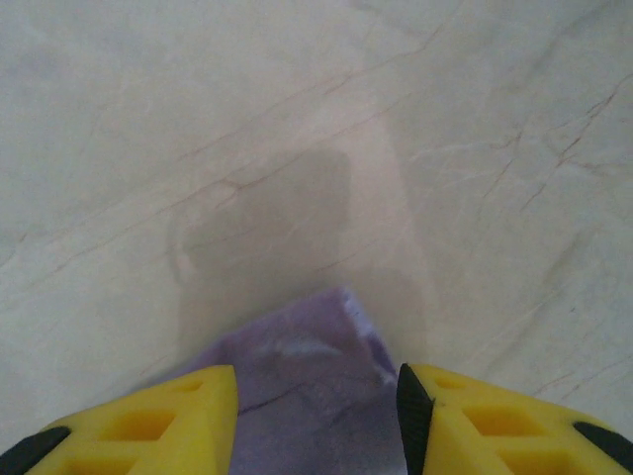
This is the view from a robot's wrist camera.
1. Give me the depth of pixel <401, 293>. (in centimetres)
10.4 centimeters.
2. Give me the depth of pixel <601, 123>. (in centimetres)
10.1 centimeters.
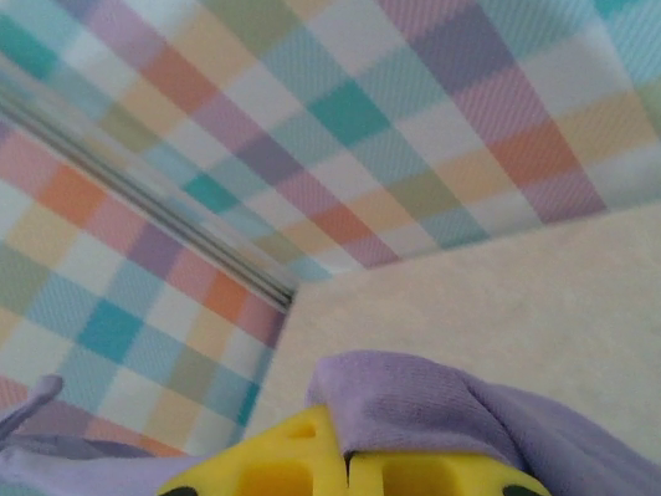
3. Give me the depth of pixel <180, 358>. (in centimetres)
92.5 centimeters.
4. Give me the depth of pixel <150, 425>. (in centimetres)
85.4 centimeters.
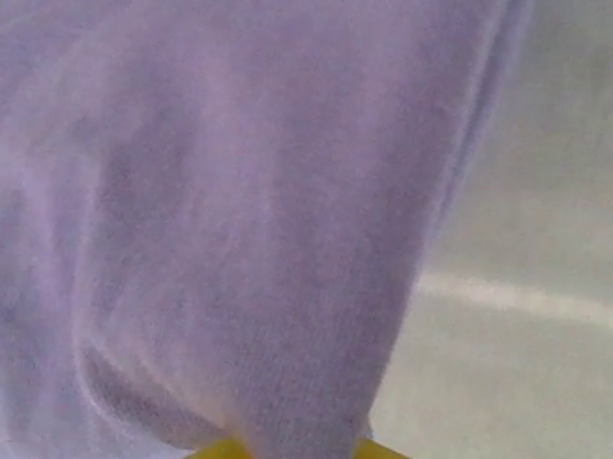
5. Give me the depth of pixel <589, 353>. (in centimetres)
20.1 centimeters.
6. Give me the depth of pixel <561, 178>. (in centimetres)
19.0 centimeters.
